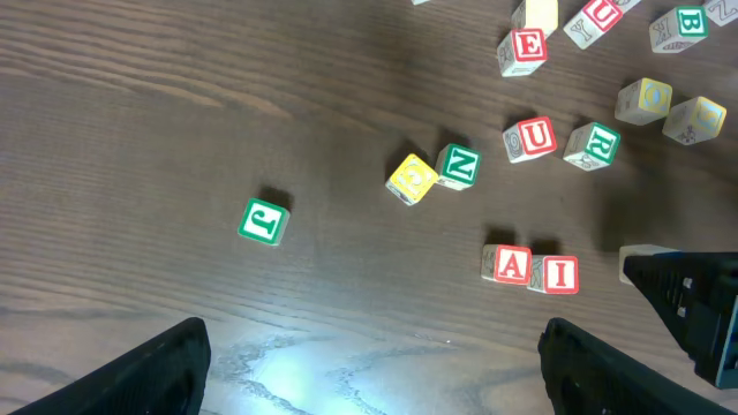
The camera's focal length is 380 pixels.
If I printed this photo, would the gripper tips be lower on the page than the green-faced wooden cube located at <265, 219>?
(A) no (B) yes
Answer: (B)
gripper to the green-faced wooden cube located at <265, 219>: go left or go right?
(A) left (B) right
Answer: (A)
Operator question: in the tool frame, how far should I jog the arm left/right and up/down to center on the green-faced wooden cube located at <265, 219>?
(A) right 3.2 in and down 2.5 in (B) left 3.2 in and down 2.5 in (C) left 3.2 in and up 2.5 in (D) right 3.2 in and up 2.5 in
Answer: (B)
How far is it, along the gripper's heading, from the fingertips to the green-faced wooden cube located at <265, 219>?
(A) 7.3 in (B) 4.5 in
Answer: (A)
